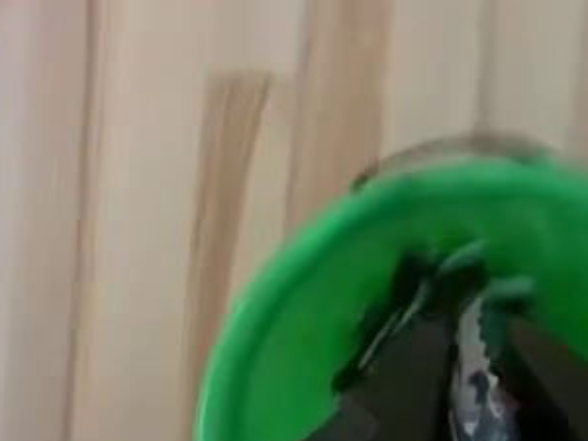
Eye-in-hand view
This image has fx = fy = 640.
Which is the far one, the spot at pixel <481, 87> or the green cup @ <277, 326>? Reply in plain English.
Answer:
The spot at pixel <481, 87> lies farther out.
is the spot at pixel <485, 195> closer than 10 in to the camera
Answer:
yes
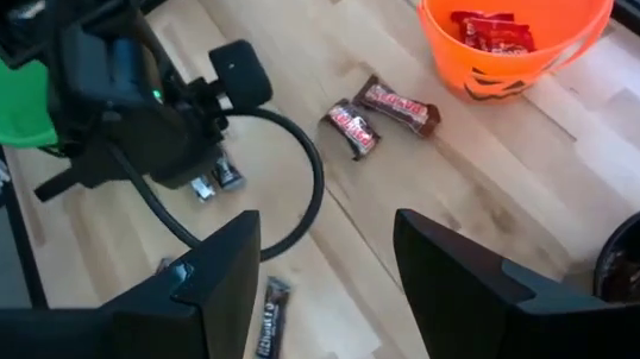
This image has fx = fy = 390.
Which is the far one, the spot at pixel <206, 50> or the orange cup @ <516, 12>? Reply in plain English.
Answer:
The spot at pixel <206, 50> lies farther out.
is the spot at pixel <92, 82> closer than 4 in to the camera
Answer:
no
